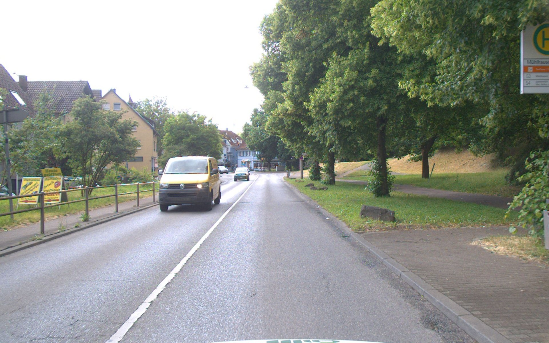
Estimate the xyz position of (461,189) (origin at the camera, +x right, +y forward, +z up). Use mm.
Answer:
(10020, 25302, -1091)

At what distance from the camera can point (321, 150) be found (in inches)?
1395

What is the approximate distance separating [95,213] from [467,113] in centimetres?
1436

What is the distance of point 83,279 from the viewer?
646 cm

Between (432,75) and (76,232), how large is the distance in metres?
11.9

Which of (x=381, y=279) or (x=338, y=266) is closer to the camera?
(x=381, y=279)

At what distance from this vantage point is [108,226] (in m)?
12.6

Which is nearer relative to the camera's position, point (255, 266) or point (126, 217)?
point (255, 266)

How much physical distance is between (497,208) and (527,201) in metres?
6.45

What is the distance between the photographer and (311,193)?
78.6ft

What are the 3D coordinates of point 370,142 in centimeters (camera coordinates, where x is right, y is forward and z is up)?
(447, 2246, 121)

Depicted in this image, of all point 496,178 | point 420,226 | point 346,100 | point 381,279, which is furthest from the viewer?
point 496,178

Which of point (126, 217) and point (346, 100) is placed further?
point (346, 100)

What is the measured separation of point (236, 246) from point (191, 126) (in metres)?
41.2

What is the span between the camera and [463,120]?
719 inches

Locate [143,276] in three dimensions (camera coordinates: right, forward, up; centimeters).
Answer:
(-196, 666, -149)

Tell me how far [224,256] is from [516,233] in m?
5.73

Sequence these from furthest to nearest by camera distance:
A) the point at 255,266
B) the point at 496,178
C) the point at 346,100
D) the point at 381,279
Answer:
the point at 496,178
the point at 346,100
the point at 255,266
the point at 381,279

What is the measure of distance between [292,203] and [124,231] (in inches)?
362

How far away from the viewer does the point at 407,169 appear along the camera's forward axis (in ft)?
202

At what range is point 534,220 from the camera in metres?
8.26

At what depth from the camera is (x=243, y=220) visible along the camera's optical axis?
13.7 meters

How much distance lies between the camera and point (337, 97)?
15.9 m
